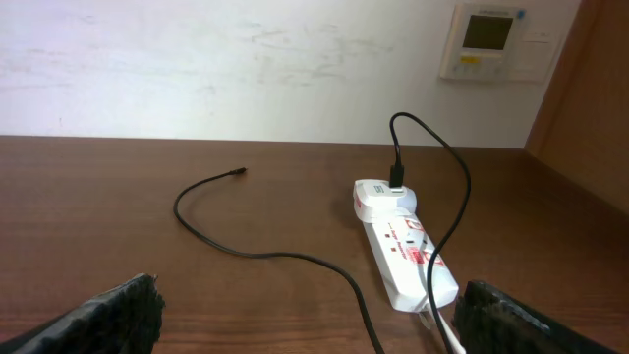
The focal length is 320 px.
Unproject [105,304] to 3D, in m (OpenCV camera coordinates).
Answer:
(-0.047, 0.029, 0.072)

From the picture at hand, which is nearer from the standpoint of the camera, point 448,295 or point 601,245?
point 448,295

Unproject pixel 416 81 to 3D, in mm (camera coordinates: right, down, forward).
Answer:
(195, -177, 594)

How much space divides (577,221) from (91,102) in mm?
798

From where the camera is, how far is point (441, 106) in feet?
2.050

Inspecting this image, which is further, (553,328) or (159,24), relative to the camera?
(159,24)

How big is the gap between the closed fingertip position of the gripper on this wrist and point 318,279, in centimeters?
24.1

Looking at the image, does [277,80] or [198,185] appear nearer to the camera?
[198,185]

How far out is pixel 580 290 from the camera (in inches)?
13.30

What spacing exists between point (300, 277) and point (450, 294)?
0.144m

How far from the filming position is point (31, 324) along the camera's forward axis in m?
0.259

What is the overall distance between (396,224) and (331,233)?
0.256 feet

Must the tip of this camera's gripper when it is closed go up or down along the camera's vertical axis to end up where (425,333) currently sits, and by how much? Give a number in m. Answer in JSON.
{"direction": "down", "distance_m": 0.104}

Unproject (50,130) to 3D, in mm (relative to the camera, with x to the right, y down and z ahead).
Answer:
(-467, -82, 565)

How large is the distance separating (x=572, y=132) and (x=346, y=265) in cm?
53.3

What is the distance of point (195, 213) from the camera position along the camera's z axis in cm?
40.4

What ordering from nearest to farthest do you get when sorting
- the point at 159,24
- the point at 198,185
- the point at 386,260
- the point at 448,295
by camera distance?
the point at 448,295, the point at 386,260, the point at 198,185, the point at 159,24

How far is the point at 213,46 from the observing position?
0.527m

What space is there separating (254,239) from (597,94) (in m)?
0.615

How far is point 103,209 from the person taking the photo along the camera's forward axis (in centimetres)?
39.8

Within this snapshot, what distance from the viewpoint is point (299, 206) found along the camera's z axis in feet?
1.432

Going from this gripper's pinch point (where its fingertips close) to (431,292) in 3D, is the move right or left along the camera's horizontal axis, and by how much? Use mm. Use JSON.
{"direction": "right", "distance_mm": 109}

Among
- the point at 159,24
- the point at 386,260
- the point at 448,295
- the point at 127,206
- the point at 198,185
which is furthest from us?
the point at 159,24

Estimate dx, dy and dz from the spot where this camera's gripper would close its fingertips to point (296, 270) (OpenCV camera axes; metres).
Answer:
(-0.016, 0.064, 0.239)

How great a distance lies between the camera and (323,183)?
0.495m

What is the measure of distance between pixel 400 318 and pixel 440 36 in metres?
0.484

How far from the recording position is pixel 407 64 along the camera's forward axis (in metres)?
0.576
